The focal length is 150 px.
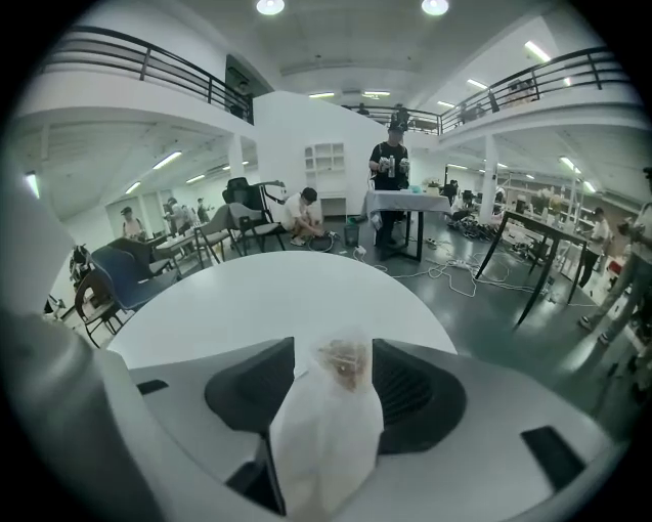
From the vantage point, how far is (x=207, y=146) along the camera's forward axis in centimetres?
317.8

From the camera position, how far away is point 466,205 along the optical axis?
332.0 centimetres

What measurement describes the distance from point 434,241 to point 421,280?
140.9 cm

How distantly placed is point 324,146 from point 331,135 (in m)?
0.342

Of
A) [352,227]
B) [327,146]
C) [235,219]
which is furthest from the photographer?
[327,146]

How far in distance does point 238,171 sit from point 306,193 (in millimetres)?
2288

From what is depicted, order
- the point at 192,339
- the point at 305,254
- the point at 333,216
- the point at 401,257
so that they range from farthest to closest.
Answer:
the point at 333,216 → the point at 401,257 → the point at 305,254 → the point at 192,339

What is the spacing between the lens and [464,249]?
6.531ft

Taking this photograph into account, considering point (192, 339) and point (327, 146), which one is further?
point (327, 146)

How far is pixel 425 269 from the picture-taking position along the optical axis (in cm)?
156.4

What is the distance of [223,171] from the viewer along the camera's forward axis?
5.070 m

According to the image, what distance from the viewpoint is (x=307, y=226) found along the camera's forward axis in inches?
96.06

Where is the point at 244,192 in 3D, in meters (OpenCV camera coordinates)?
(-1.356, -1.129, 2.279)

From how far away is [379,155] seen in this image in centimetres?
178.8

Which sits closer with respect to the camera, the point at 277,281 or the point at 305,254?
the point at 277,281

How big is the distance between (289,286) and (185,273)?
2.641 m

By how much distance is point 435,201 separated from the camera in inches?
49.49

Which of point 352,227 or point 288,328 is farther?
point 352,227

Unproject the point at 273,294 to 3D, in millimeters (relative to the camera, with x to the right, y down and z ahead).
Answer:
(-88, 56, 251)

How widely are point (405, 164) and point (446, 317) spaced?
70.64 inches

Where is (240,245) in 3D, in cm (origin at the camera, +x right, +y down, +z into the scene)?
(-164.1, -30.5, 273.4)

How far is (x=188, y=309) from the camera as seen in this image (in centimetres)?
21.9

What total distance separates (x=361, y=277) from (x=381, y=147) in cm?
226.8
